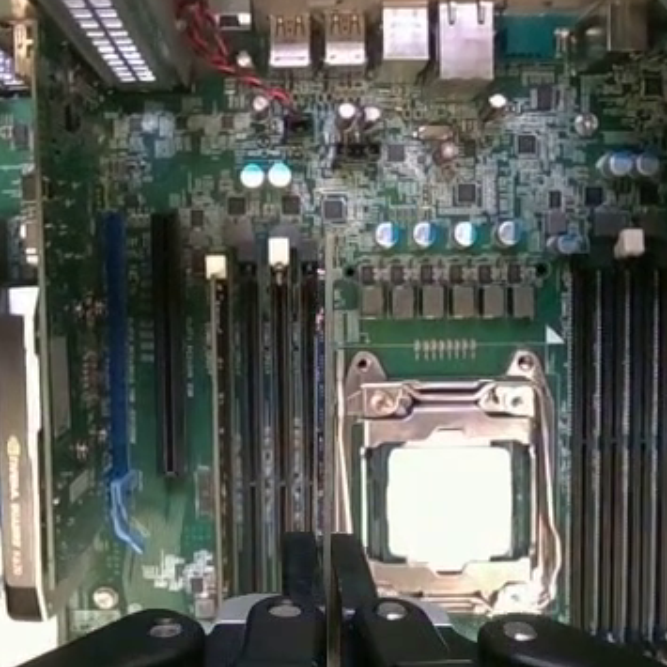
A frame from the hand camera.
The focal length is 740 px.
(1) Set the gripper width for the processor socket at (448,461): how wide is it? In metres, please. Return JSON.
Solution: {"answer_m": 0.074}
